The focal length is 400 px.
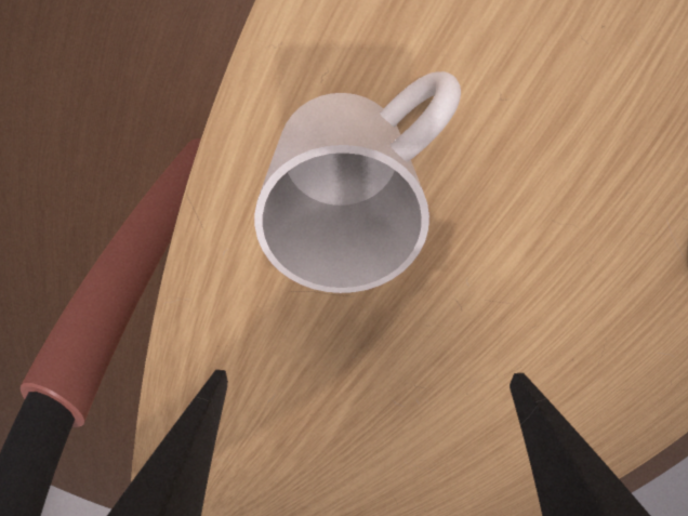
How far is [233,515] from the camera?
615 mm

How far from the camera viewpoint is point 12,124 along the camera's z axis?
83.3cm

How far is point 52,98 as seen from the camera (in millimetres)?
806

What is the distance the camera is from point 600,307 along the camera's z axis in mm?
296

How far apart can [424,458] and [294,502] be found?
0.802 feet

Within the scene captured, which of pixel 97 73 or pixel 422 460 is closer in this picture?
pixel 422 460

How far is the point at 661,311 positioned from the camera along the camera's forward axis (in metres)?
0.305

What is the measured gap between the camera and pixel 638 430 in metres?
0.475

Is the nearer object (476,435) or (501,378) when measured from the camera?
(501,378)

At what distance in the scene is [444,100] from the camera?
0.138 meters

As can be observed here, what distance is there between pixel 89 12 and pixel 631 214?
1069 mm

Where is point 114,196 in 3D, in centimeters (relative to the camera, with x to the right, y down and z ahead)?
(-64.2, -16.9, 99.2)

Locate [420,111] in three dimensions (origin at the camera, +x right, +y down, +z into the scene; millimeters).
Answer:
(40, -77, 201)

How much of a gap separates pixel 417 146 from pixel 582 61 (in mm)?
130

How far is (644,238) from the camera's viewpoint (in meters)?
0.253

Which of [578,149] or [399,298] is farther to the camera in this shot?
[399,298]

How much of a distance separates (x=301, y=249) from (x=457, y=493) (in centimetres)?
55.9
